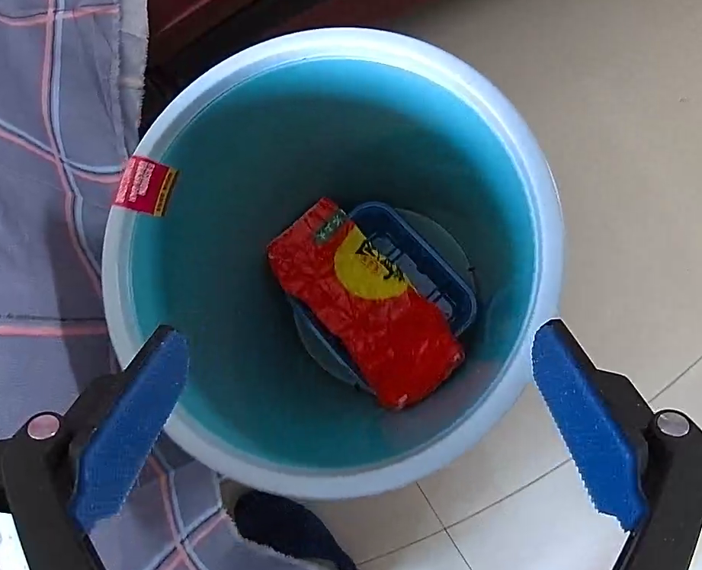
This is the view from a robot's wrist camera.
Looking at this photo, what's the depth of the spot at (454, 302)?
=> 38.7cm
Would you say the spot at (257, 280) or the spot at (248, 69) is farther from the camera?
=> the spot at (257, 280)
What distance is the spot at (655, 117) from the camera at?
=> 57.7cm
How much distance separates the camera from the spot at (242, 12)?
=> 41.9cm
